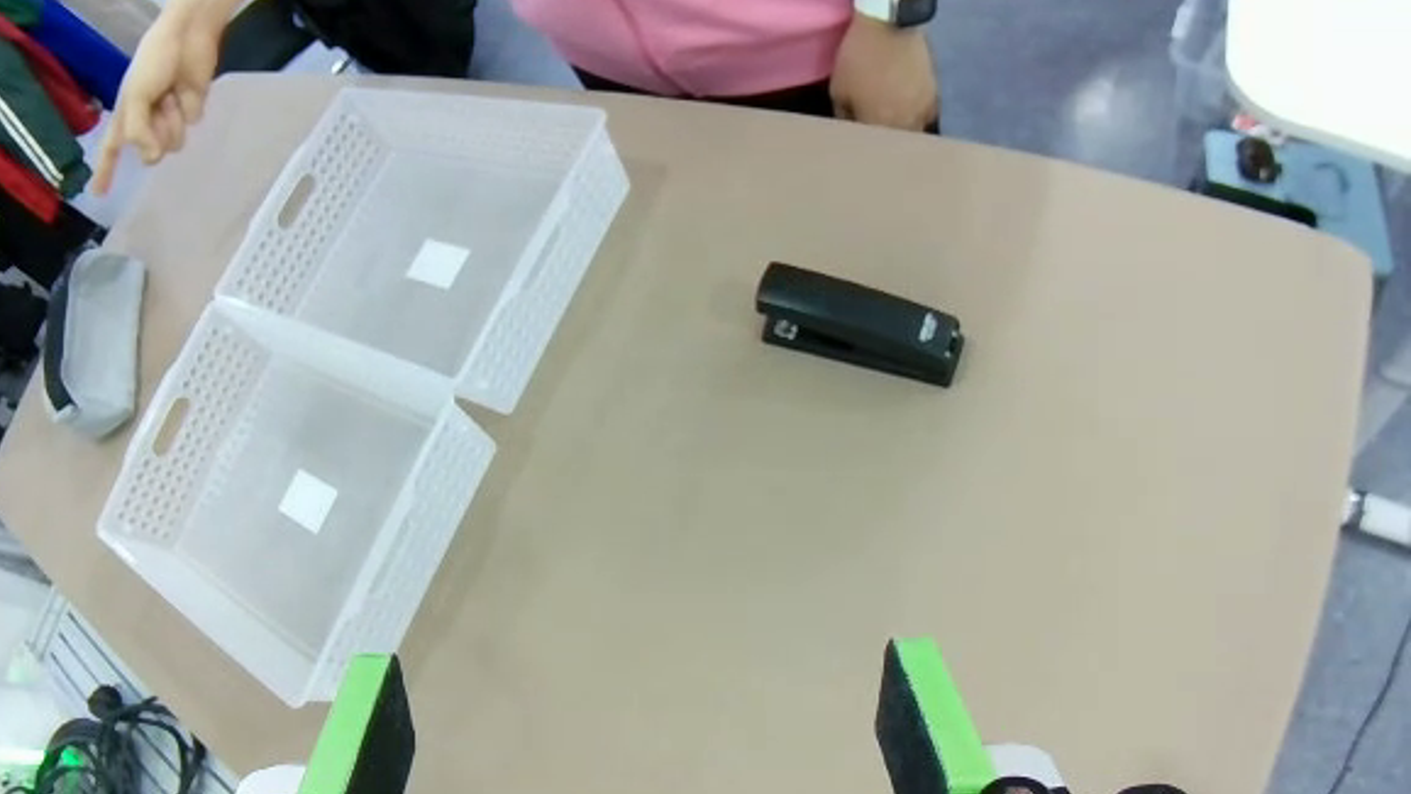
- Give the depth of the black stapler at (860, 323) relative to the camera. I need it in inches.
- approx. 18.4 inches
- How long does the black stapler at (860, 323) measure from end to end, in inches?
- approx. 4.6 inches
